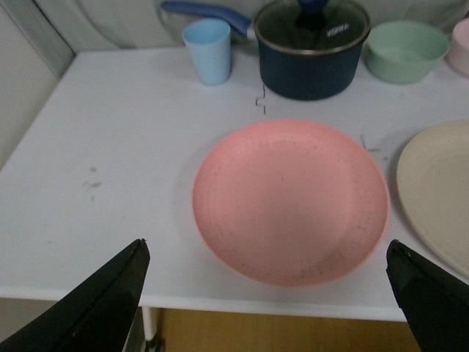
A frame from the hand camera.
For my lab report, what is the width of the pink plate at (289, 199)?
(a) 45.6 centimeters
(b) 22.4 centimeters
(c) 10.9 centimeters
b
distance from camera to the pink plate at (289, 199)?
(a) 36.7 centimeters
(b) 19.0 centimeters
a
